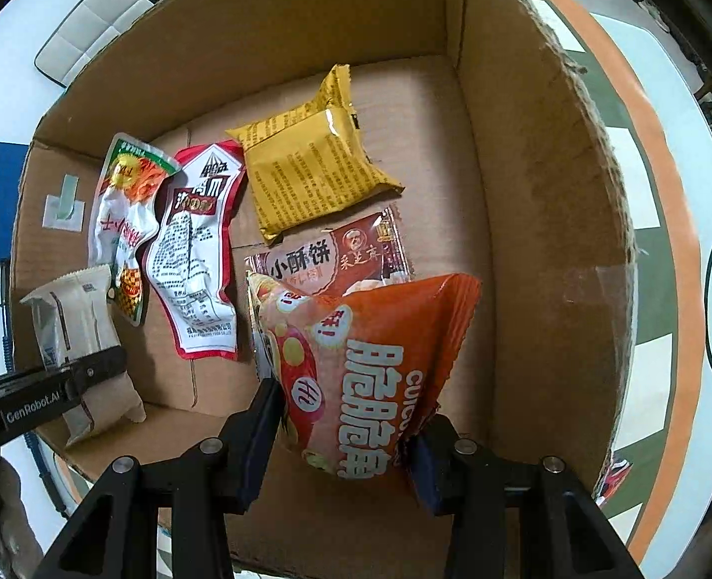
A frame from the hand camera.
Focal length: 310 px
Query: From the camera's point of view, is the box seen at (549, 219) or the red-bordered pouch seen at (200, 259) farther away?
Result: It would be the red-bordered pouch.
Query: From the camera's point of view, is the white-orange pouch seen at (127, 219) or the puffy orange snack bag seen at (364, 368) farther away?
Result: It would be the white-orange pouch.
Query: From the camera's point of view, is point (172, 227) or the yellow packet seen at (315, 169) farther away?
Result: It would be point (172, 227).
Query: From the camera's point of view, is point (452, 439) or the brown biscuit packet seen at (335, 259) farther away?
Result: It would be the brown biscuit packet seen at (335, 259).
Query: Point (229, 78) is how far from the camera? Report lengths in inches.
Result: Roughly 6.0 in.
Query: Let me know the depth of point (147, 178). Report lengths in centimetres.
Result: About 16.8 cm from the camera.
